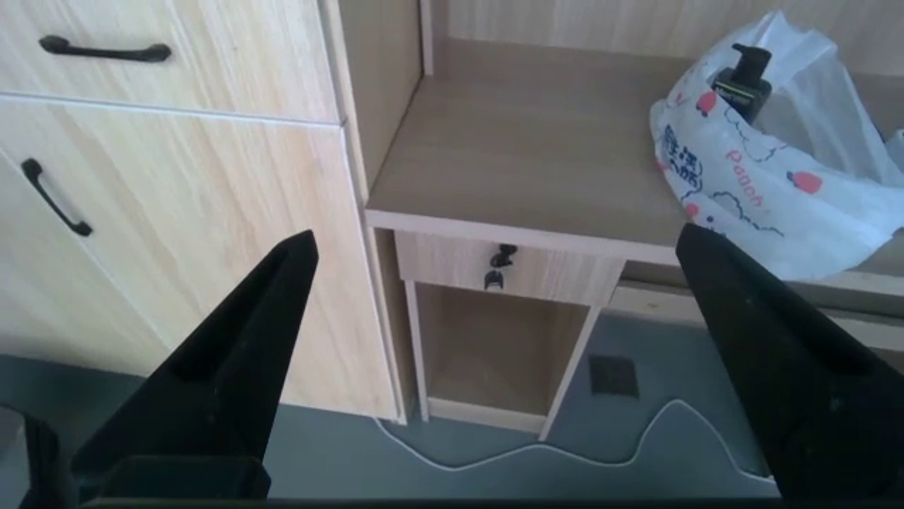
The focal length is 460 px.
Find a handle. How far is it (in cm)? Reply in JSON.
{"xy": [33, 170], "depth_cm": 53.6}
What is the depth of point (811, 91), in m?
0.564
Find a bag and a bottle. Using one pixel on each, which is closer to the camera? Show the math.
Bag: at (788, 184), depth: about 43.9 cm
Bottle: at (742, 86), depth: about 53.6 cm
Compare the depths: 43.9 < 53.6
Closer to the camera: bag
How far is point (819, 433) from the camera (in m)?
0.078
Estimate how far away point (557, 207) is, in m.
0.535
